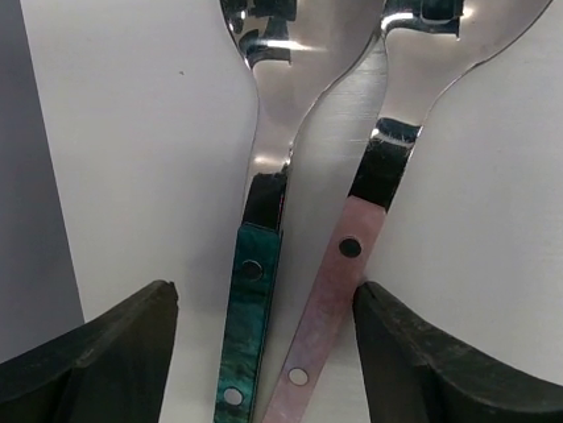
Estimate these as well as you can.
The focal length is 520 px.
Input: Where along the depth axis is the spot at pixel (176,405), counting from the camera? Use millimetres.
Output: approximately 183 millimetres
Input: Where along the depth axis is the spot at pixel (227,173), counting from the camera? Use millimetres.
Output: approximately 151 millimetres
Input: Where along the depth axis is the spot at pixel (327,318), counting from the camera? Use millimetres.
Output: approximately 148 millimetres
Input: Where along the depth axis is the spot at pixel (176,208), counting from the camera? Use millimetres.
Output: approximately 159 millimetres
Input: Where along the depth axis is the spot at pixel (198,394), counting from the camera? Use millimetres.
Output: approximately 178 millimetres
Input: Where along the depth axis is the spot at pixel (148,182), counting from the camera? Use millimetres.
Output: approximately 159 millimetres
